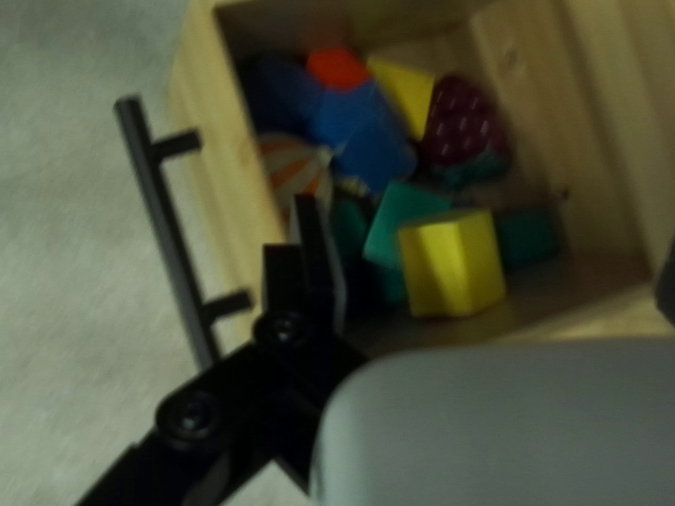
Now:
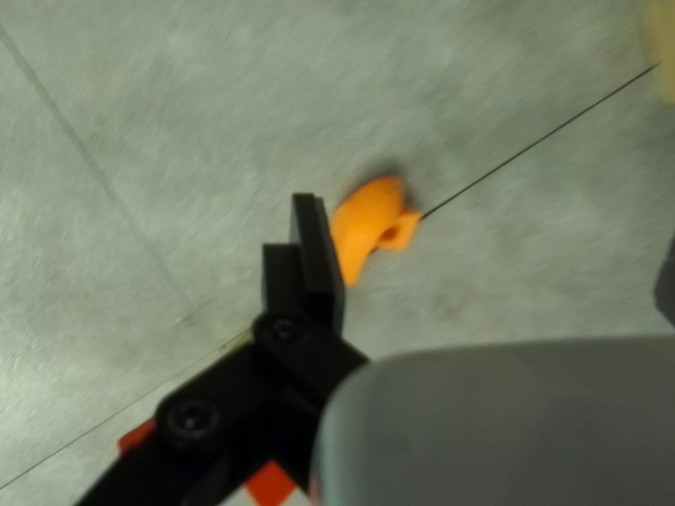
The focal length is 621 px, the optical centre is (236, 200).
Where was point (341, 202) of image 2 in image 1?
out of view
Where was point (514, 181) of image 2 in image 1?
out of view
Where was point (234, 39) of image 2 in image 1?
hidden
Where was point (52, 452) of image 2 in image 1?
out of view
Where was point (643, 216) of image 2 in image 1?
out of view
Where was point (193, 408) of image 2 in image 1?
on the gripper
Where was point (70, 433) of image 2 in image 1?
out of view
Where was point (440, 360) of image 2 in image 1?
on the gripper
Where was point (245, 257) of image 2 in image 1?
out of view
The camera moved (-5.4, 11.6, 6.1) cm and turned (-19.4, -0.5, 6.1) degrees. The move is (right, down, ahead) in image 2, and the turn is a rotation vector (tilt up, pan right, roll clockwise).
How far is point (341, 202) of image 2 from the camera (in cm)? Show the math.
In image 1: out of view, so can't triangulate
Depth by eye ≈ 33.4 cm
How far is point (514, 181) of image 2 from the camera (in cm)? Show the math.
In image 1: out of view, so can't triangulate
Depth by eye ≈ 35.1 cm
